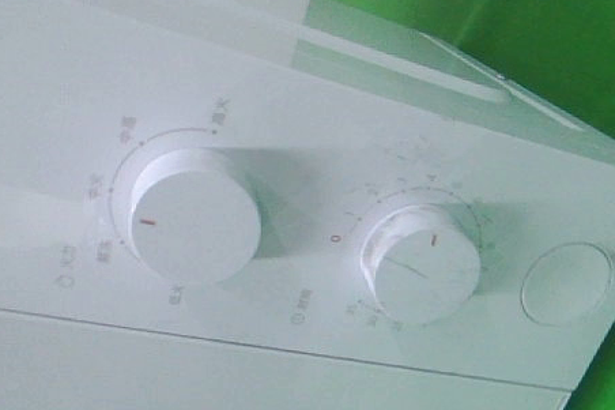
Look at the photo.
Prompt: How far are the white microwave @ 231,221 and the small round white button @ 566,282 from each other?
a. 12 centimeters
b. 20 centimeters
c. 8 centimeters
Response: a

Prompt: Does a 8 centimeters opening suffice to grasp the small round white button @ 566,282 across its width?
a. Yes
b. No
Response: a

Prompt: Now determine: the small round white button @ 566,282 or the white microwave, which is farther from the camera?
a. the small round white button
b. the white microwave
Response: a

